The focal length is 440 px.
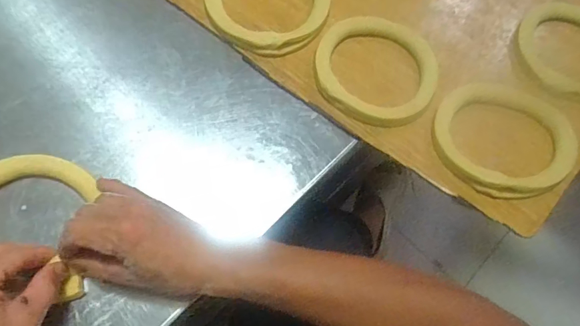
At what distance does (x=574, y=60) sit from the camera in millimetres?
736

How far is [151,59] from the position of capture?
0.535 meters

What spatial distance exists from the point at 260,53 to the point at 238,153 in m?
0.138

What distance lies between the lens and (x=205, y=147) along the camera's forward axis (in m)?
0.489

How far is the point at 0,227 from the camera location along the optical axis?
0.434 m

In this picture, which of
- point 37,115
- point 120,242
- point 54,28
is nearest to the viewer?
point 120,242

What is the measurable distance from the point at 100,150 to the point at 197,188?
0.371 feet

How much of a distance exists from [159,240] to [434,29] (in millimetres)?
476

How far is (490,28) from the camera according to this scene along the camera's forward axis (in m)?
0.607

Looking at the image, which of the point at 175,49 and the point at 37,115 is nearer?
the point at 37,115

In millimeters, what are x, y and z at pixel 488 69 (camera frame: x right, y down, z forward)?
(267, -126, 589)

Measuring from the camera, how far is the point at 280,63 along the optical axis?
0.541m

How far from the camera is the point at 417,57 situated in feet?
1.864

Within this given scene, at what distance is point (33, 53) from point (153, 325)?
0.353m

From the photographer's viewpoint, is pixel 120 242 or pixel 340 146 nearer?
pixel 120 242

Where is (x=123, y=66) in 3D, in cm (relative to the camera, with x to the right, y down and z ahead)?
(-19.9, -11.5, 52.7)

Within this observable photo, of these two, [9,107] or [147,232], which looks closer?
[147,232]

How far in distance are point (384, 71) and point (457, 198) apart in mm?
186

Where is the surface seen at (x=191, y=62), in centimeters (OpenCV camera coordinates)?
(-12.0, -12.3, 53.9)

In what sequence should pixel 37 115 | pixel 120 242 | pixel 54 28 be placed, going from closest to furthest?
pixel 120 242 < pixel 37 115 < pixel 54 28

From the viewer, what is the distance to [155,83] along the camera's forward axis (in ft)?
1.707

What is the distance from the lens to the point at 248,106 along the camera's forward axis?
515mm

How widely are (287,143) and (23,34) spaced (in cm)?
34.9
